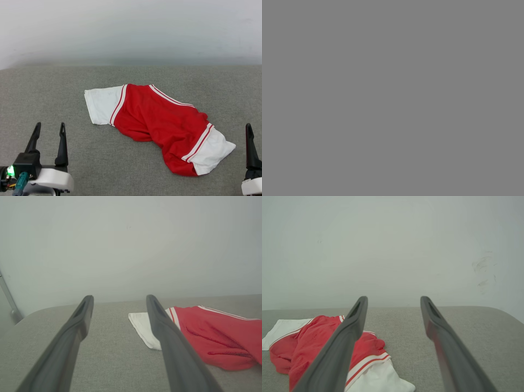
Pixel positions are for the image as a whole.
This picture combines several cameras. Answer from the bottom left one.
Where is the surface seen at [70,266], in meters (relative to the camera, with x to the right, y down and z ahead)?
(-0.291, -0.133, 0.622)

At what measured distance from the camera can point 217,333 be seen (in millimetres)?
280

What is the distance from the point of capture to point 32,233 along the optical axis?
1.813ft

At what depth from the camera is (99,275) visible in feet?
2.117

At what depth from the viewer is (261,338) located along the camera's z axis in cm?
23.7

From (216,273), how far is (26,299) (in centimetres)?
99.4

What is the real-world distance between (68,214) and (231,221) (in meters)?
0.695

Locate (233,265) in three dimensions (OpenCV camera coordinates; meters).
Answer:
(0.489, -0.135, 0.641)

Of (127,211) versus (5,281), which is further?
(5,281)

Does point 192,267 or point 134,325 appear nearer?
point 134,325

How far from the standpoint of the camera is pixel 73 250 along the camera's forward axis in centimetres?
59.1

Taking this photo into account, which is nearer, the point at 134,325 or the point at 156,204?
the point at 134,325

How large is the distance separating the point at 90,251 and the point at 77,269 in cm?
11.3

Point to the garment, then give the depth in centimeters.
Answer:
(223,332), 26.5 centimeters

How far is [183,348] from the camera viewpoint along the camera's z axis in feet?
0.211

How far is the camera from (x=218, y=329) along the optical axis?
0.919 feet

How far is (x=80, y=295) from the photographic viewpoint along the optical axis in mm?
683

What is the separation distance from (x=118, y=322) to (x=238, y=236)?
0.649m
